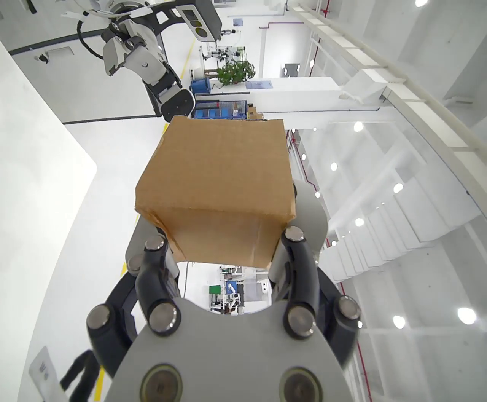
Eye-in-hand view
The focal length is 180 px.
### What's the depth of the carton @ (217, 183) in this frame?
around 9.2cm

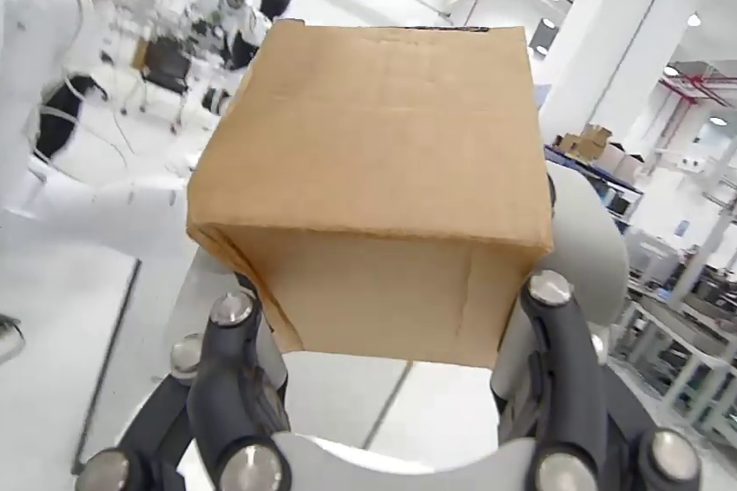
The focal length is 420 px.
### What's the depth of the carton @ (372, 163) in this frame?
around 9.3cm

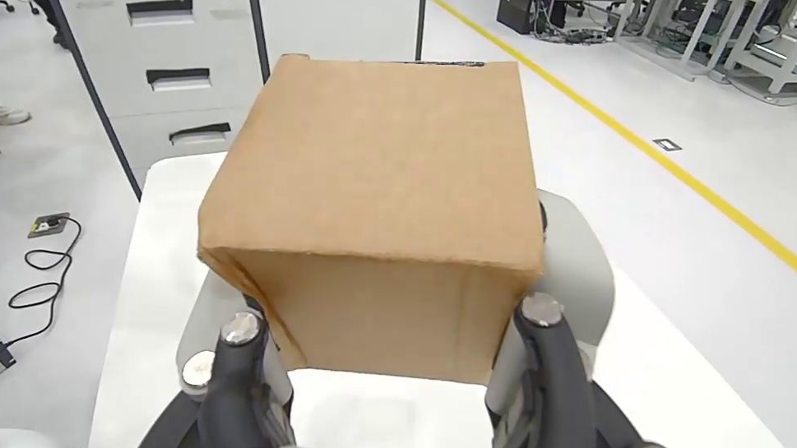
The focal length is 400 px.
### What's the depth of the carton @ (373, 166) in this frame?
around 9.9cm

